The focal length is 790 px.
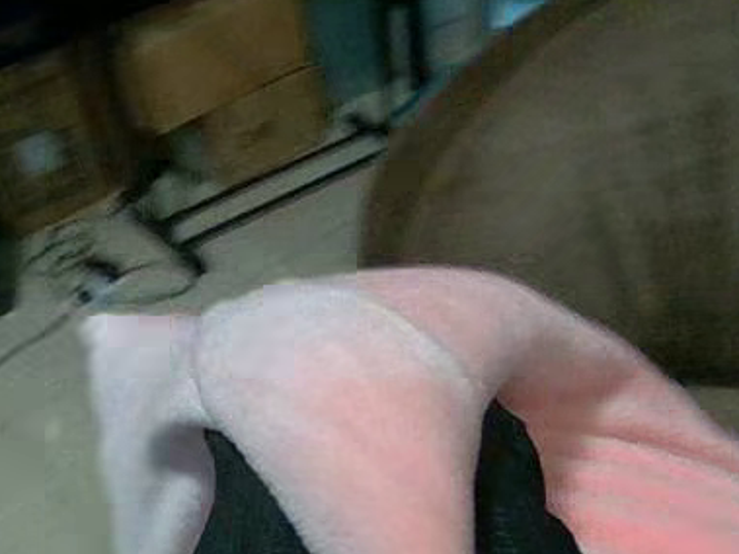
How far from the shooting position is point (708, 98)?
62.5 cm

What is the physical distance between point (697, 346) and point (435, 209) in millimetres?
258

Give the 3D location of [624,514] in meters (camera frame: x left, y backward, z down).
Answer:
(-0.035, -0.110, 0.033)

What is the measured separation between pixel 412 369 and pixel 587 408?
0.061 metres

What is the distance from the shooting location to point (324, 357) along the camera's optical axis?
0.223 ft

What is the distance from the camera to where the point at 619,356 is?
12.7 centimetres

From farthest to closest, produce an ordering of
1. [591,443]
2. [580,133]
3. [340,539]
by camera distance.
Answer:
1. [580,133]
2. [591,443]
3. [340,539]

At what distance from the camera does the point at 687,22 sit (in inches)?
24.82

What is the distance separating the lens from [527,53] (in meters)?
0.648

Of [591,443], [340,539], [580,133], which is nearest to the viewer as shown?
[340,539]

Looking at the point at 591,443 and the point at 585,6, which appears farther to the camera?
the point at 585,6

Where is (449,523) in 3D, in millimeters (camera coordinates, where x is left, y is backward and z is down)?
(-6, -61, 19)

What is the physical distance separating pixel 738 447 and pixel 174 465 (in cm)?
9.0

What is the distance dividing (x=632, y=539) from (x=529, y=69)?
0.574 metres

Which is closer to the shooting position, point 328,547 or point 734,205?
point 328,547

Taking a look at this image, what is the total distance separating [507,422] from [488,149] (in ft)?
1.860

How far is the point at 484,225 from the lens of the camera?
0.629 meters

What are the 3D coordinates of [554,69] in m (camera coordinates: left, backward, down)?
(-0.141, -0.635, -0.158)

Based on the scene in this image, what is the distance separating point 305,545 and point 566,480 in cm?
6.5

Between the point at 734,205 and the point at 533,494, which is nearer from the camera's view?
the point at 533,494

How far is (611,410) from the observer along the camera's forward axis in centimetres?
12.3

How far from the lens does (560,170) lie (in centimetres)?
63.0

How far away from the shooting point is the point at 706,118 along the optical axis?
2.056 feet
